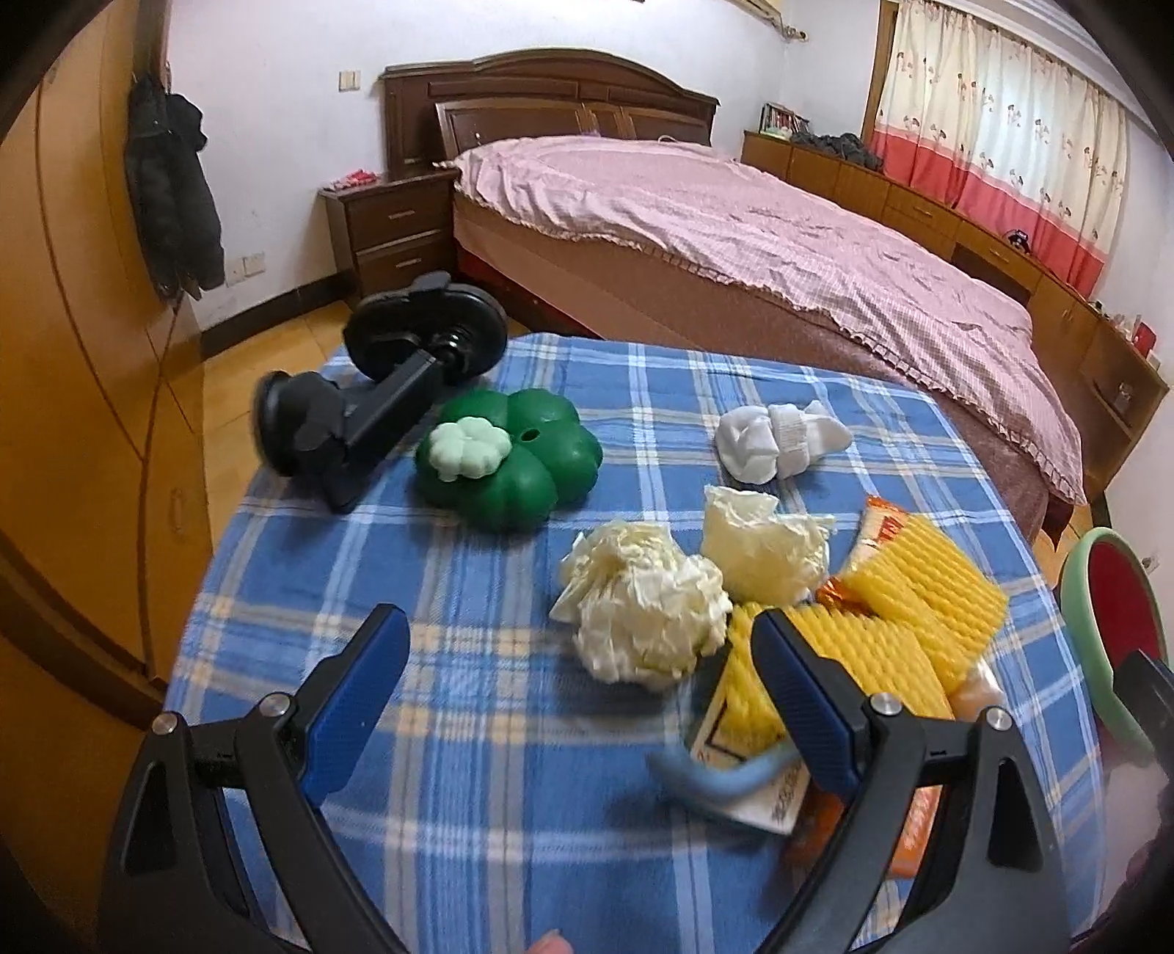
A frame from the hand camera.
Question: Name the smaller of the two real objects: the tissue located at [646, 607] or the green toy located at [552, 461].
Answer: The tissue

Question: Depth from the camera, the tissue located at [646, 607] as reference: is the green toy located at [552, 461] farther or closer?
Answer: Farther

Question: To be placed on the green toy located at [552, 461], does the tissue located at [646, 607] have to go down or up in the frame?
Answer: Up

